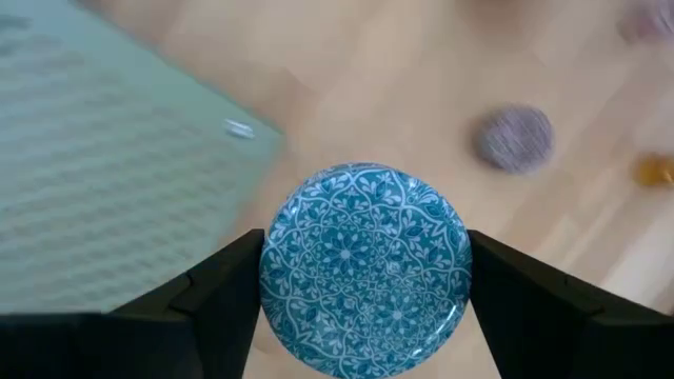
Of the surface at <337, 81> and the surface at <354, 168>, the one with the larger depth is the surface at <337, 81>.
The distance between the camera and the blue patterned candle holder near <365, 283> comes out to 9.0 cm.
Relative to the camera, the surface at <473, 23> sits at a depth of 32.5 cm.
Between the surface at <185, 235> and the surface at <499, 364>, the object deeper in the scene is the surface at <185, 235>.
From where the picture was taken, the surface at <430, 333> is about 9.4 cm away.
